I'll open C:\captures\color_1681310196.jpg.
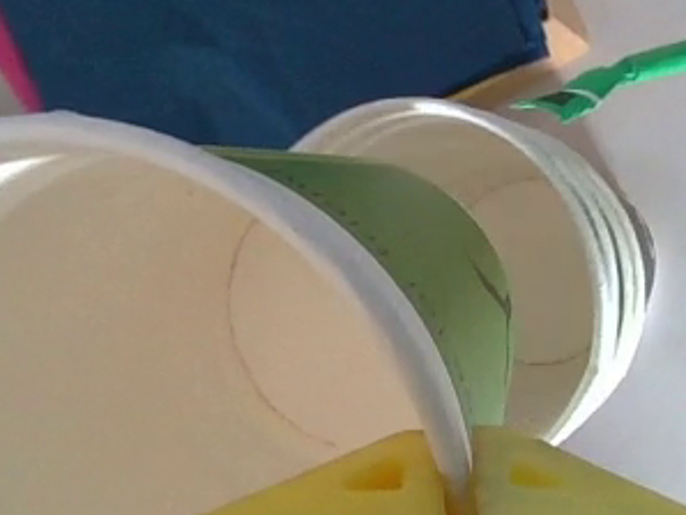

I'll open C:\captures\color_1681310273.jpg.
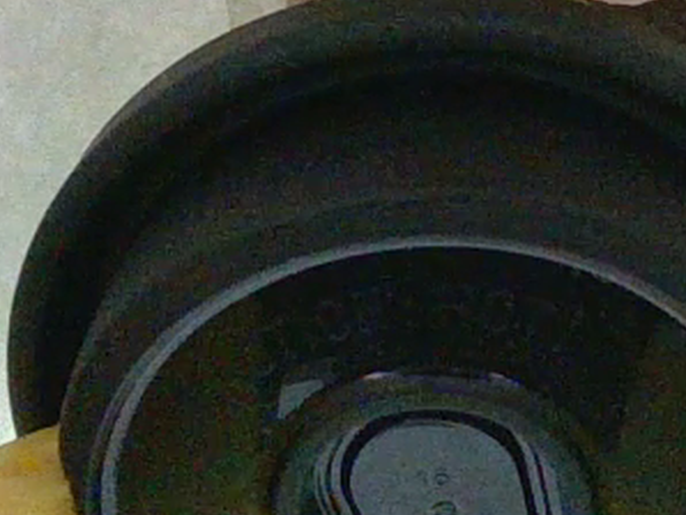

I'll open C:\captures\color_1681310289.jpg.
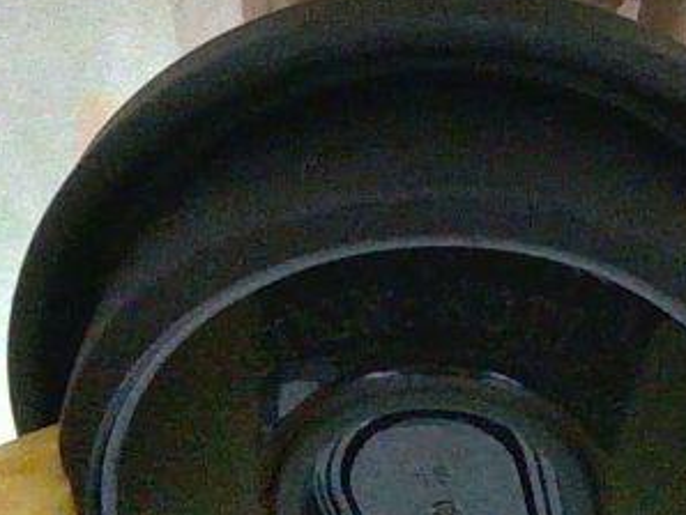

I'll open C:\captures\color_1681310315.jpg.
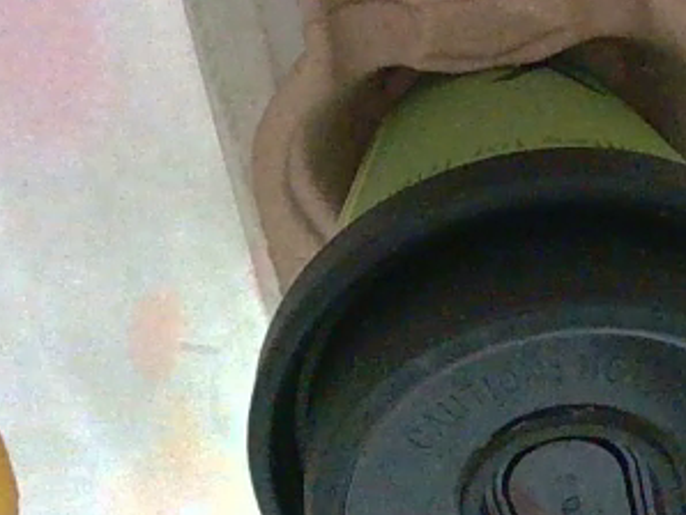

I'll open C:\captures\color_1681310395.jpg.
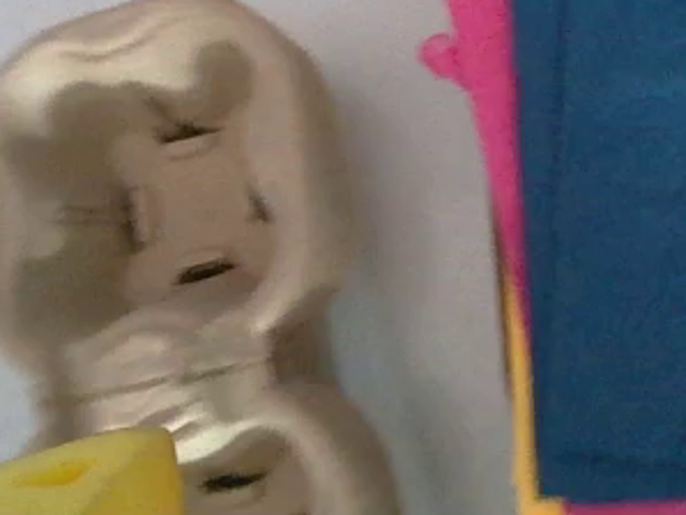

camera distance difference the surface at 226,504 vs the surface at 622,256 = 6.7cm.
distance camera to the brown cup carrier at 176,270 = 29.2cm.
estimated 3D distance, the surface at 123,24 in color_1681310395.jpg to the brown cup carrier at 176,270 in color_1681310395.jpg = 7.8cm.
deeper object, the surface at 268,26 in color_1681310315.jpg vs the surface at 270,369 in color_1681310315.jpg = The surface at 268,26 in color_1681310315.jpg.
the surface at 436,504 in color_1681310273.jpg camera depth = 8.1cm.
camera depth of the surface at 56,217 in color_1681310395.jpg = 28.0cm.
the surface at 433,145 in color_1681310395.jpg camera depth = 29.9cm.
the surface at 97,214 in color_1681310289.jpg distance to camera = 8.9cm.
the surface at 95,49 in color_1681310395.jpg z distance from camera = 26.3cm.
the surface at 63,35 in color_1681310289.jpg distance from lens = 23.0cm.
